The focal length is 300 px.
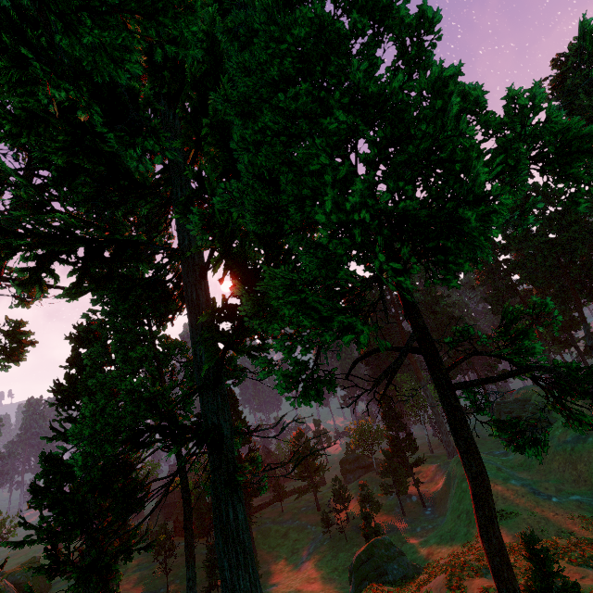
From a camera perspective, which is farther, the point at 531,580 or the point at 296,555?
the point at 296,555

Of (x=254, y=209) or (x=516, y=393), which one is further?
(x=516, y=393)

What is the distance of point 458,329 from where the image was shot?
878 cm

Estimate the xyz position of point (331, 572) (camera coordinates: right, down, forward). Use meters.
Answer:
(3.99, 31.64, 34.03)

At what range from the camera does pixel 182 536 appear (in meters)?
56.0

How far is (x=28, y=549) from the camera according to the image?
6856 centimetres

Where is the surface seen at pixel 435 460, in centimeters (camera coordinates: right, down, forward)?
(2648, 3127, 5669)

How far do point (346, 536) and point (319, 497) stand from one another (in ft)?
64.7

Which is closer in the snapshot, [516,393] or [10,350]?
[10,350]

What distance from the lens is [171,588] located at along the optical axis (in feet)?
128

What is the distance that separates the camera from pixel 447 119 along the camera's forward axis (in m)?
3.85

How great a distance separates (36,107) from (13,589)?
53689mm

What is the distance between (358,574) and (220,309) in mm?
26659

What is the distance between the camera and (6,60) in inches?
466

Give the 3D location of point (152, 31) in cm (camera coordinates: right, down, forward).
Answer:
(-238, -438, 489)

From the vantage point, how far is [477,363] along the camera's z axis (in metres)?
78.3

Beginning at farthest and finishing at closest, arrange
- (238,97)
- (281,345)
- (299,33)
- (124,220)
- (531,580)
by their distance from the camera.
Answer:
(124,220) → (531,580) → (238,97) → (299,33) → (281,345)

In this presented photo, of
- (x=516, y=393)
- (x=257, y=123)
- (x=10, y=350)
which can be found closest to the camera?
(x=257, y=123)

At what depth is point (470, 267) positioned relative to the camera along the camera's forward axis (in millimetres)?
4941

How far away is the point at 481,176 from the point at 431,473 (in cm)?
5977

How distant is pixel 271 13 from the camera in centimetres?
794

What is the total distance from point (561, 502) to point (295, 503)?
45797 millimetres

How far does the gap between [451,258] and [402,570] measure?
94.7ft
